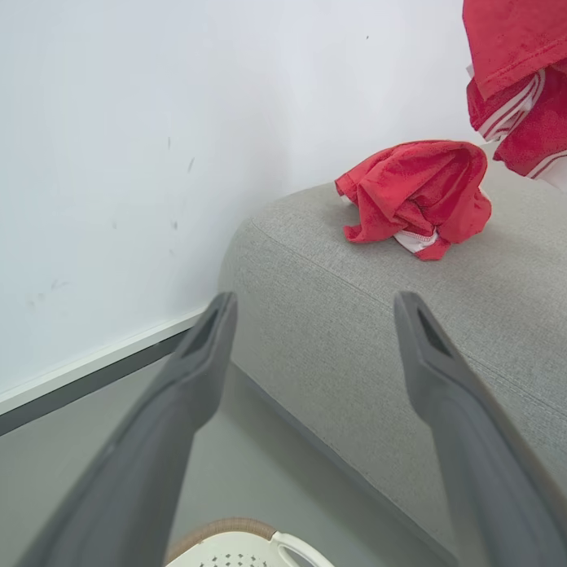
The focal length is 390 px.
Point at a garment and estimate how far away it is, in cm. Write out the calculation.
Position in the image: (411, 186)
Opposite edges: (408, 143), (419, 257)
Size in pixels = √((419 − 408)² + (257 − 143)²) = 115 px
True size ≈ 12.5 cm
Distance from the camera = focal length × true size / size in pixels = 390 × 12.5 / 115 = 42.4 cm
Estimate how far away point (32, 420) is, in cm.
56.3
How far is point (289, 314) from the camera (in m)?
0.475
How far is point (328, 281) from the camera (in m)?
0.449
